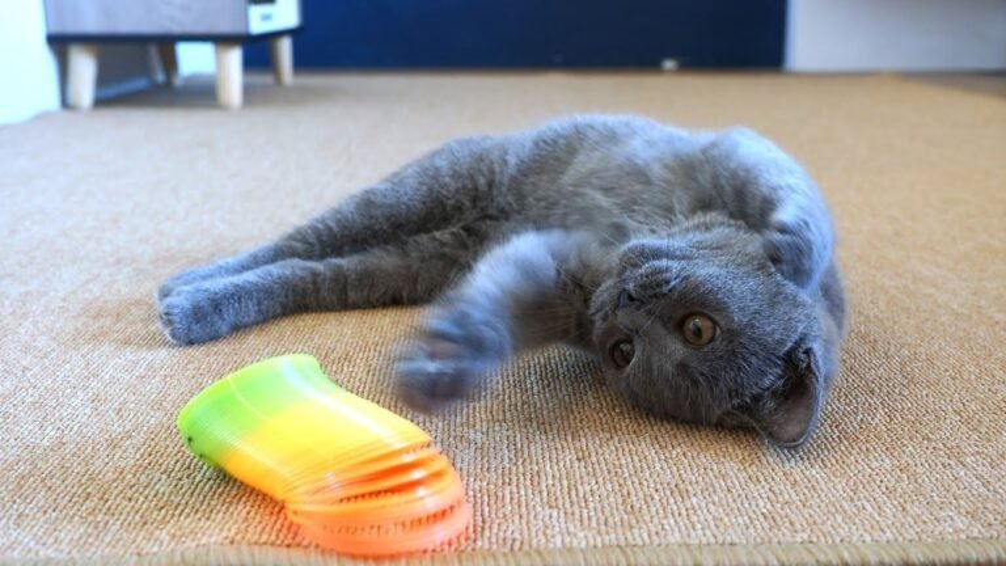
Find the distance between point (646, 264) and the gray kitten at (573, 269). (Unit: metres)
0.073 m.
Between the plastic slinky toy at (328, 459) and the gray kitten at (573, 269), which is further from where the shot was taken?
The gray kitten.
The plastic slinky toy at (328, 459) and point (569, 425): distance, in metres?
0.165 m.
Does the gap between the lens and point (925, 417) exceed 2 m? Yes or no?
No.
